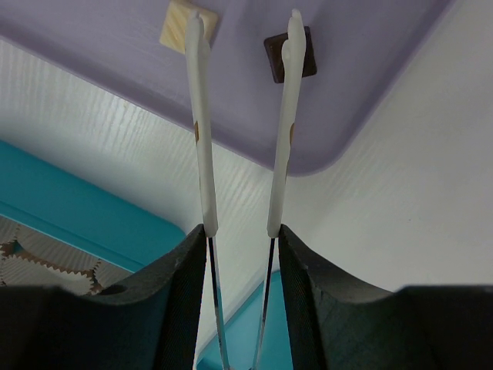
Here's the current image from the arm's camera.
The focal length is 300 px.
1. in this photo, which way does the dark square have to slide to end up at the pleated white paper cup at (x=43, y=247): right or left?
left
2. right or left: where does the lavender tray at (x=105, y=42) have to go to get to the dark square?
right
3. Say whether the pleated white paper cup appears up or down from the lavender tray at (x=105, y=42) in the image.
down
4. vertically in the picture, does the dark square go down or up to reach the pleated white paper cup?
down
